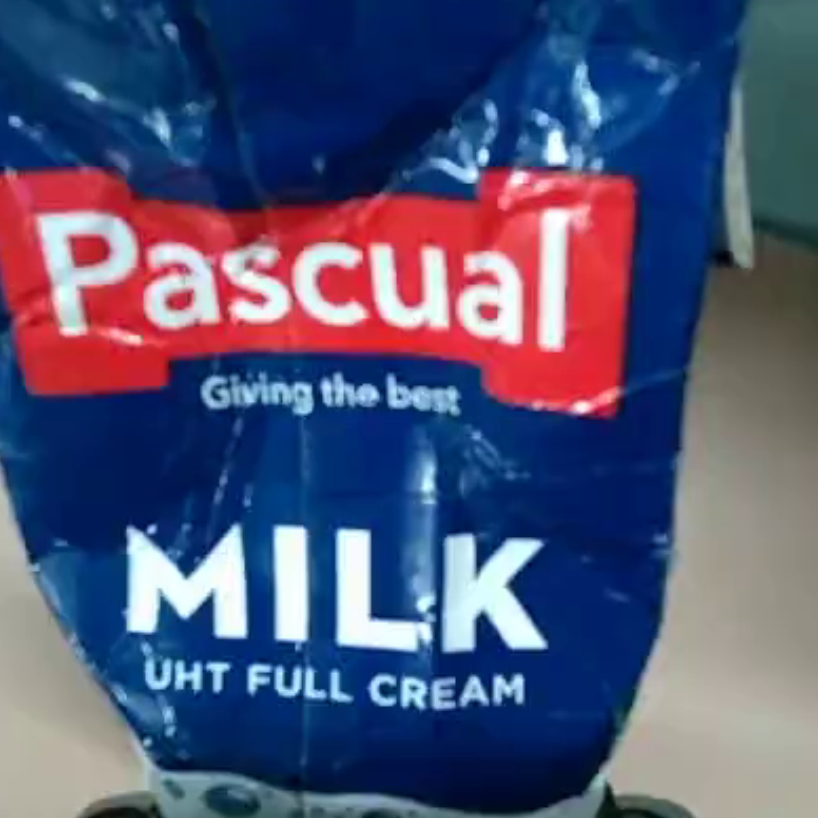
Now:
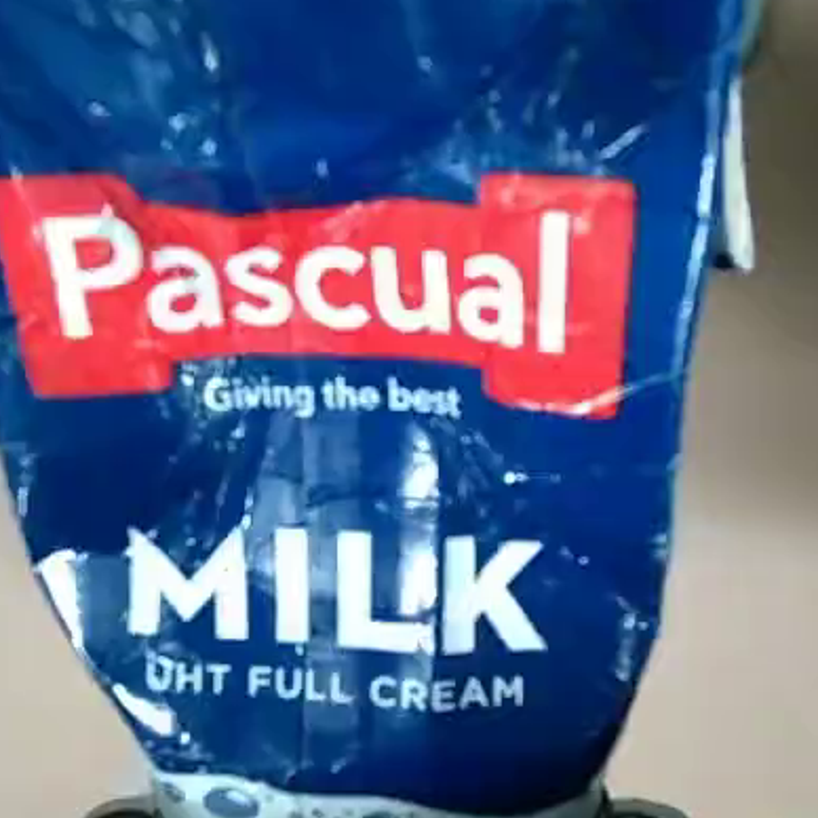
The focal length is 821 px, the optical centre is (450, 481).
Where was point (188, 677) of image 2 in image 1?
moved
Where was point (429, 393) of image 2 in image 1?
moved
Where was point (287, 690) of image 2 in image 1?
moved
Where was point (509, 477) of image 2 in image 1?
moved
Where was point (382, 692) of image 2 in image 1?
moved
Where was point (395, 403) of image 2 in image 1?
moved
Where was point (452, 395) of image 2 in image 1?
moved
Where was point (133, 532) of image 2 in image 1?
moved
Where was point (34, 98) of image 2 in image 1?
moved
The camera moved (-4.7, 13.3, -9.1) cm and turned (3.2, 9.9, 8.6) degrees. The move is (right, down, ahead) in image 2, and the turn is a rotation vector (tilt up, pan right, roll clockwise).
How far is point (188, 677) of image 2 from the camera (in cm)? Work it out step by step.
Match in image 1: it moved, so can't triangulate
Depth: about 8.2 cm
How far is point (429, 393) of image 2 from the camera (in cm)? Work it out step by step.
Match in image 1: it moved, so can't triangulate
Depth: about 7.4 cm
